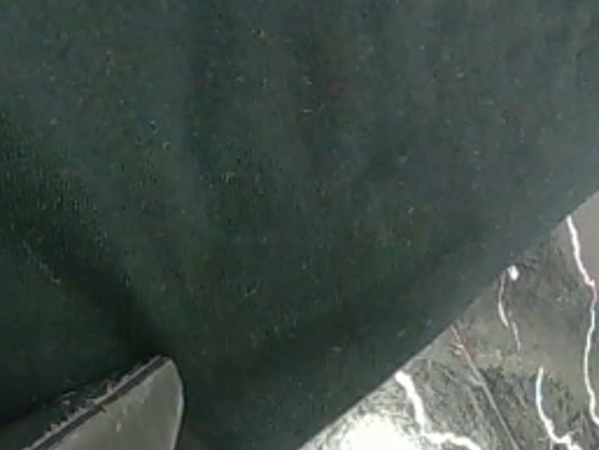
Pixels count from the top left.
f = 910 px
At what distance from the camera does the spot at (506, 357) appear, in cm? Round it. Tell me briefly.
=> In this image, the depth of the spot at (506, 357) is roughly 24 centimetres.
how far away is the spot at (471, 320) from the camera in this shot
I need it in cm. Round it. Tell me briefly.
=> Seen from the camera, the spot at (471, 320) lies at a depth of 23 centimetres.
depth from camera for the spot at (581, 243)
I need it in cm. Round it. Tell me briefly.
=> Seen from the camera, the spot at (581, 243) lies at a depth of 26 centimetres.
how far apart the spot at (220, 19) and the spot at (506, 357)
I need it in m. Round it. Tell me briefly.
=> distance from the spot at (220, 19) to the spot at (506, 357) is roughly 0.12 metres
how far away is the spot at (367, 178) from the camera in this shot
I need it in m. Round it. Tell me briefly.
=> In this image, the depth of the spot at (367, 178) is roughly 0.19 metres.
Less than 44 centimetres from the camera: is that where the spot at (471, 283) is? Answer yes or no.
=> yes
